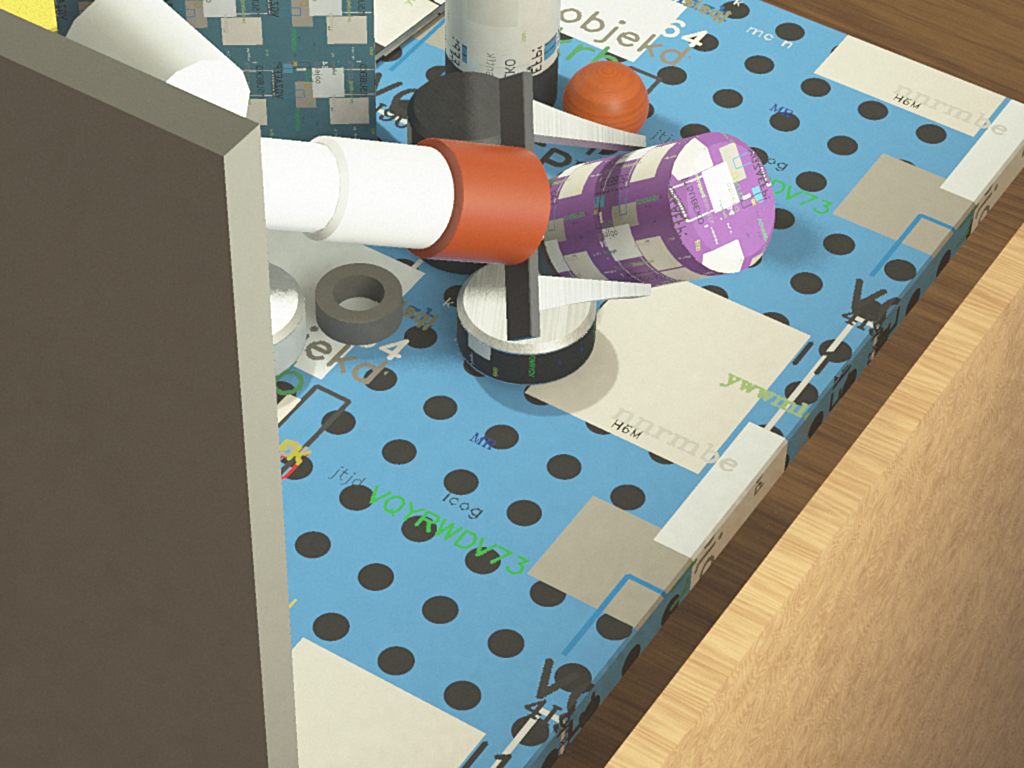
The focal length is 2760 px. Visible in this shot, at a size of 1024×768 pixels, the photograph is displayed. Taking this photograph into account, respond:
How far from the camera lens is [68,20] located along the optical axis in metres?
1.70

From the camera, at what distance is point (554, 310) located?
166.4 centimetres

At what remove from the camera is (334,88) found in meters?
1.75

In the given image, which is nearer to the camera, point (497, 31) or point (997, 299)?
point (997, 299)

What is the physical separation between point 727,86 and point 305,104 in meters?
0.30

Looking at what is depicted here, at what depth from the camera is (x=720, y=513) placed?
5.243 ft

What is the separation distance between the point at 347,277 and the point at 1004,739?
0.59 meters

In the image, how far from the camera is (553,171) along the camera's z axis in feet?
5.93

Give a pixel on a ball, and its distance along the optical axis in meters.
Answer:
(608, 96), 1.784 meters

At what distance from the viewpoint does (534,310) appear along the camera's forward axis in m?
1.34

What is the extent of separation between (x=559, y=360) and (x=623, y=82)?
0.23 m

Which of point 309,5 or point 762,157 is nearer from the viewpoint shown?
point 309,5

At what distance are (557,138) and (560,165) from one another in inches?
17.58

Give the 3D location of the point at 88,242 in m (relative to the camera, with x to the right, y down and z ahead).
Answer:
(-0.151, -0.050, 0.981)

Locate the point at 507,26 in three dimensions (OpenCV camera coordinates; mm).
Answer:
(-3, -230, 1776)

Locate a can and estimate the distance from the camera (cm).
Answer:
(524, 357), 164.6 cm

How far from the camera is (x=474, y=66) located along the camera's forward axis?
5.923ft

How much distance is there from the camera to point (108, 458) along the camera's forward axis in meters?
1.06
